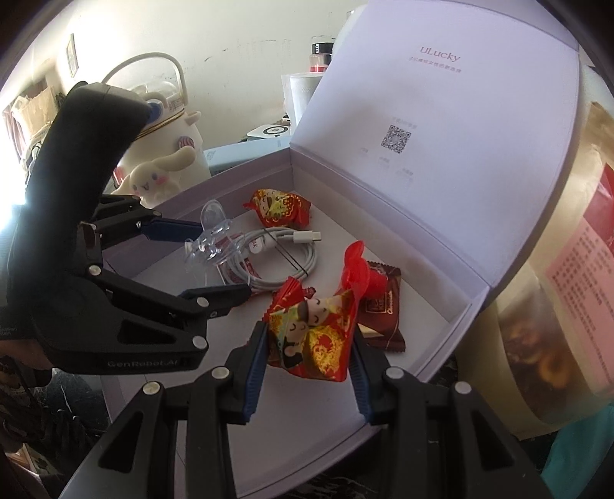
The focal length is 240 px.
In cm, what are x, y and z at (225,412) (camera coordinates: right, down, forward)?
(-2.6, 4.8, 6.3)

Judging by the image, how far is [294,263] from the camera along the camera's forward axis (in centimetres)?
19.7

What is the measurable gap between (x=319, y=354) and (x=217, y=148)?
33.2 centimetres

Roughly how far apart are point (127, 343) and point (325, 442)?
120 mm

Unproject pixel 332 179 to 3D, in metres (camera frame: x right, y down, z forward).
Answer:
(0.023, -0.075, 0.196)

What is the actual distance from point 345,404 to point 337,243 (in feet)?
0.439

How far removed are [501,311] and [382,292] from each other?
0.082 metres

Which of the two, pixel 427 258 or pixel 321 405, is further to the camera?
pixel 427 258

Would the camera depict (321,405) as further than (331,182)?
No

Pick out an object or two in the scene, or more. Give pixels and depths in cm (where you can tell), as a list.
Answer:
- chocolate packet (384, 307): 15.3 cm
- dried-fruit pouch (568, 307)
- box (403, 215): 15.2 cm

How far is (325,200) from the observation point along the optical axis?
22.1 centimetres

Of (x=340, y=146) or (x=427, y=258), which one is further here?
(x=340, y=146)

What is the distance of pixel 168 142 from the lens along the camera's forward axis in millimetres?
166

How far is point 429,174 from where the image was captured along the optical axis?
132 millimetres

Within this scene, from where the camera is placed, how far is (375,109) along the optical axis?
15.1cm

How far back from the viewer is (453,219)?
126 mm

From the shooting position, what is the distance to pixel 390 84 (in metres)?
0.137

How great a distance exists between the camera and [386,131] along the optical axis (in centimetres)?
14.9
